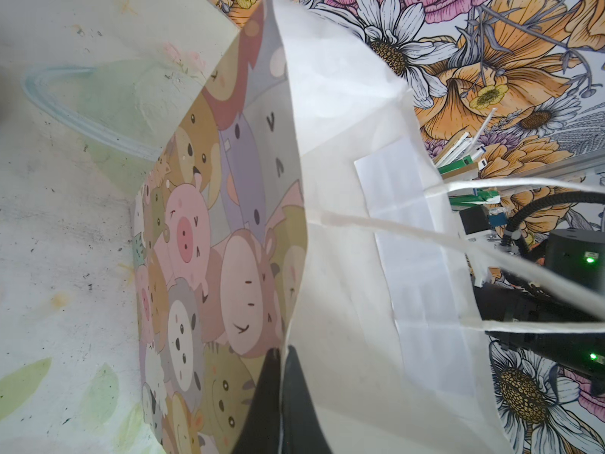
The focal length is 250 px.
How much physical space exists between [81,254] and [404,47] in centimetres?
59.7

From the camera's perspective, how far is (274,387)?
0.075 m

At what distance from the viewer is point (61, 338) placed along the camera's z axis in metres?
0.207

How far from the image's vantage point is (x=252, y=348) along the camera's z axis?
0.107 m

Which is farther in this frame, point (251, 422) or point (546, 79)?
point (546, 79)

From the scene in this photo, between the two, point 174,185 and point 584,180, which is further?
point 584,180

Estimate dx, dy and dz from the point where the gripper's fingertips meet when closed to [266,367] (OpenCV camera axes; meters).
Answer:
(-0.005, -0.006, -0.014)

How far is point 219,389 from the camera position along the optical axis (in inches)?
4.99

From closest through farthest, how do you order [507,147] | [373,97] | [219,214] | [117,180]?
1. [219,214]
2. [373,97]
3. [117,180]
4. [507,147]

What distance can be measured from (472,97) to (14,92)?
0.750 m

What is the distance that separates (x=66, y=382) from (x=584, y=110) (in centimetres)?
95.4

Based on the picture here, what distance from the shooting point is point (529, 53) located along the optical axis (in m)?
0.489

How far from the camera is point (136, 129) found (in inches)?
11.06

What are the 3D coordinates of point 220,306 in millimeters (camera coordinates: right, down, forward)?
(-42, 37, 127)

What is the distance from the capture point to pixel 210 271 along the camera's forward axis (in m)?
0.135

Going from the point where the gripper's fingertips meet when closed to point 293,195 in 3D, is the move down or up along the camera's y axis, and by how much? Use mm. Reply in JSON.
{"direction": "up", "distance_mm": 58}

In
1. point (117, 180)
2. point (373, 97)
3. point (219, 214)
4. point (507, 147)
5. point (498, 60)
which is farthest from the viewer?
point (507, 147)

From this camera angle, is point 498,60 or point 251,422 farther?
point 498,60

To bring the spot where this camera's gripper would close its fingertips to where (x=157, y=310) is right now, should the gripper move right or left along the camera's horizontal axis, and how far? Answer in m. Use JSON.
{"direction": "left", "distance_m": 0.112}

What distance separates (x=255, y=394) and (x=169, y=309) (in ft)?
0.452

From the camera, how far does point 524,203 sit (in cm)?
77.8

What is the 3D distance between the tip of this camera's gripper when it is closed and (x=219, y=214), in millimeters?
71

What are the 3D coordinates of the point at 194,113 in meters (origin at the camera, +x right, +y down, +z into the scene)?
(-0.060, -0.058, 0.134)

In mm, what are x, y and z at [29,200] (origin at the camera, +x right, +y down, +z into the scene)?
(-243, -22, 207)

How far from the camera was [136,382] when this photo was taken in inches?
9.37

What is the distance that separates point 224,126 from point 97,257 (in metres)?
0.214

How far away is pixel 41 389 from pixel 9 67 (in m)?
0.273
